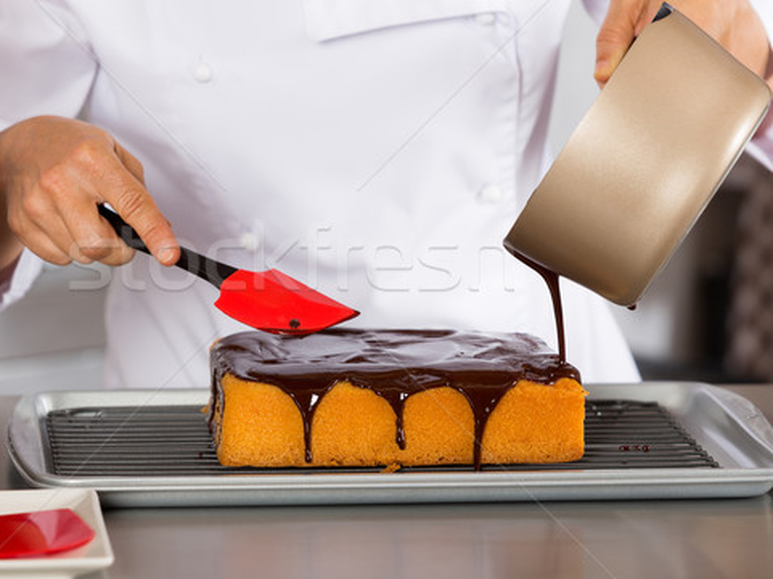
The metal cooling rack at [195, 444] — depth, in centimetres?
Roughly 112.1 cm.
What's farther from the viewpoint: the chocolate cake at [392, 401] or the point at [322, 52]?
The point at [322, 52] is further away.
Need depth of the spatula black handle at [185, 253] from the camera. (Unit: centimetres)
114.5 cm, roughly.
